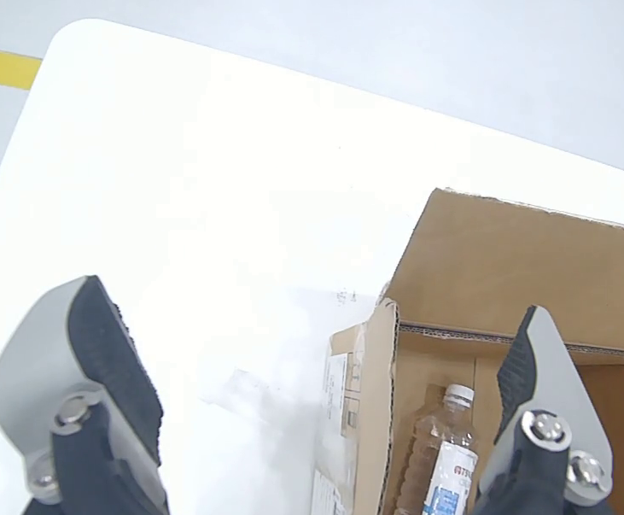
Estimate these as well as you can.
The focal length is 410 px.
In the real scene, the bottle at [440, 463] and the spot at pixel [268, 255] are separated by 28.9 cm, point to point.
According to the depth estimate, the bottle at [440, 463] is 39.0 cm from the camera.
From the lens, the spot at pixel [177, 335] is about 43.8 cm away.
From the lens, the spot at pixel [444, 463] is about 39.1 cm away.
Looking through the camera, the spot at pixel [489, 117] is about 139.0 cm away.
